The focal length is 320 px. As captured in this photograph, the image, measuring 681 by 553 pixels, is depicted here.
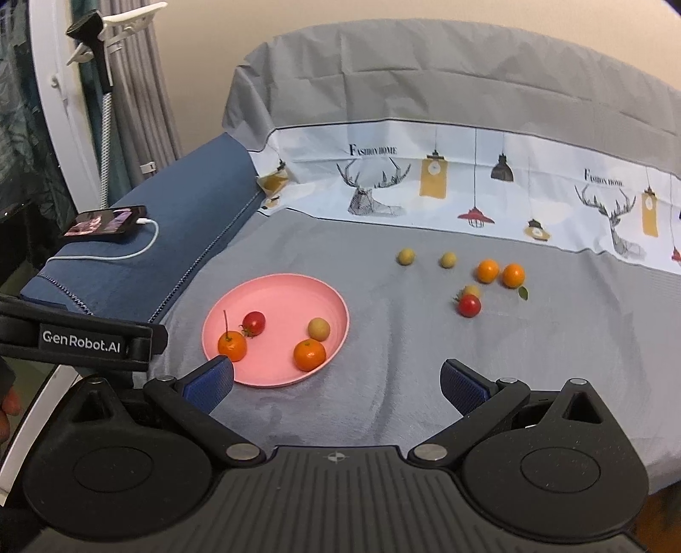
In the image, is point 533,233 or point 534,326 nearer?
point 534,326

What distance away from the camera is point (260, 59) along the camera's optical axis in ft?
2.127

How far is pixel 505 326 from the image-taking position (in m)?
0.407

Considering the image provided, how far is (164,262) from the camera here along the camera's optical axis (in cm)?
43.9

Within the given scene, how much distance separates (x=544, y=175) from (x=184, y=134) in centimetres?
119.5

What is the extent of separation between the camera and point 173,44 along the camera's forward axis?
773 mm

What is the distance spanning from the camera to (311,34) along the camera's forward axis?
2.001ft

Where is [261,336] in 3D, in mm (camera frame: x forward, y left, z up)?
(424, 106, -70)

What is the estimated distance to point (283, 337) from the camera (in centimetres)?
42.2

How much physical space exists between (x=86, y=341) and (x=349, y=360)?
32.3 centimetres

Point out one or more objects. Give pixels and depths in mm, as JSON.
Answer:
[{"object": "grey cloth", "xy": [383, 404], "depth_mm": 339}]

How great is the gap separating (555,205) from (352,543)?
0.802 m

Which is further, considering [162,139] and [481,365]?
[162,139]

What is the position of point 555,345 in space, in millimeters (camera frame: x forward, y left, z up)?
(366, -303, -84)

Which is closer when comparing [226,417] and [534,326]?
[226,417]

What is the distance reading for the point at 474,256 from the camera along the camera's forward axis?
0.534 m

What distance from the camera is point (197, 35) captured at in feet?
2.451

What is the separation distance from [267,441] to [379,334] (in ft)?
0.658
